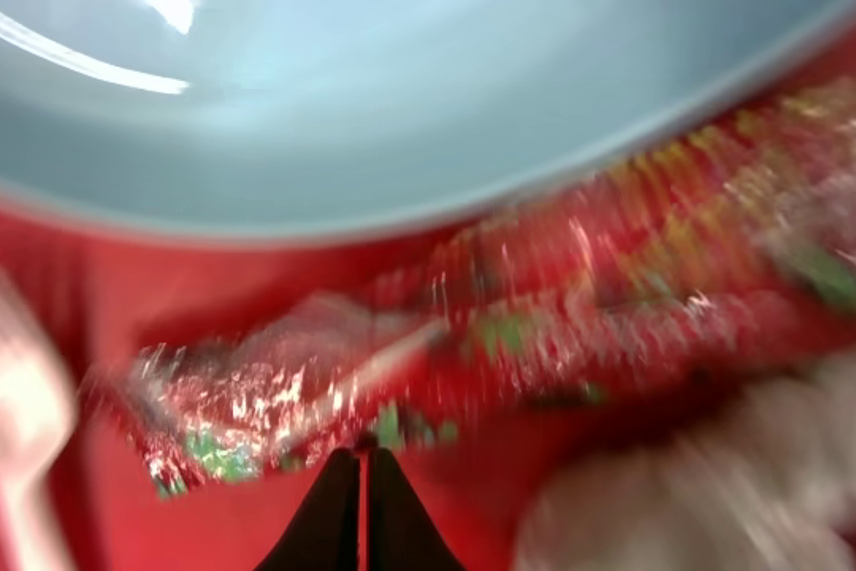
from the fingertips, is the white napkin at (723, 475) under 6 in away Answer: yep
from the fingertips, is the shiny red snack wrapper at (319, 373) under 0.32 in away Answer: nope
